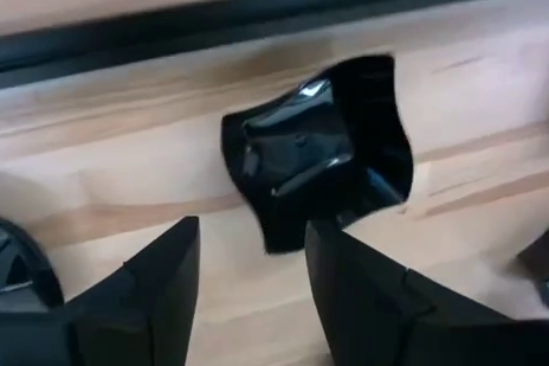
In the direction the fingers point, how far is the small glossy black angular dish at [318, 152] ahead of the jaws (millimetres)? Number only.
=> 89
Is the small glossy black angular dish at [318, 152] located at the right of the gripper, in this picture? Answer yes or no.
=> yes
